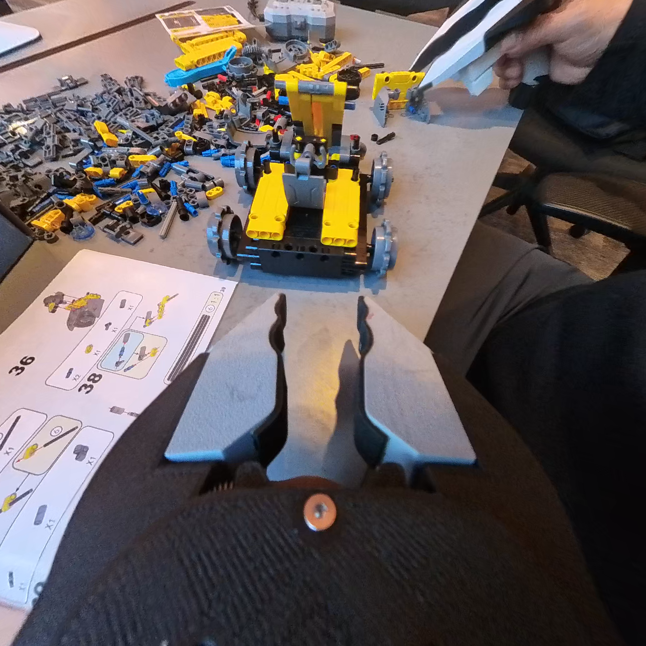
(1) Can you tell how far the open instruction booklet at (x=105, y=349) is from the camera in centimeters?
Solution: Roughly 16.9 centimetres from the viewpoint.
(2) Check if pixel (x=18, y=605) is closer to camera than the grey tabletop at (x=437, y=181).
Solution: Yes
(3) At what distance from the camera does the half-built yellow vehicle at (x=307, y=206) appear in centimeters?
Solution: It's roughly 18.0 centimetres from the lens.
